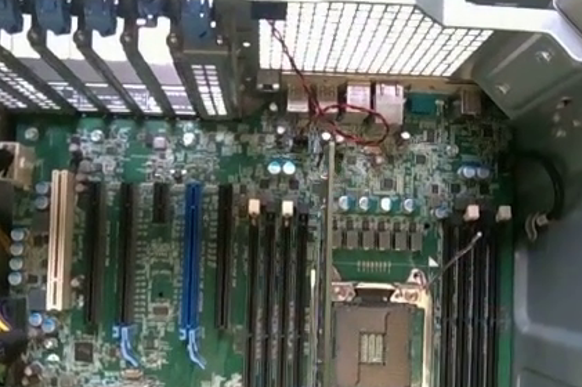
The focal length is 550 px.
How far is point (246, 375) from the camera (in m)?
0.344
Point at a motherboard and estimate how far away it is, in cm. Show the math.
Position in the image: (180, 249)
Edges: (7, 301), (508, 275)
Span in the image = sqrt((508 - 7)^2 + (301 - 275)^2) = 502 px
Real span: about 31.5 cm
Distance = focal length * real span / span in the image = 550 * 31.5 / 502 = 34.5 cm
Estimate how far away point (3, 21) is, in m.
0.230
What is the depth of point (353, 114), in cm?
33.2
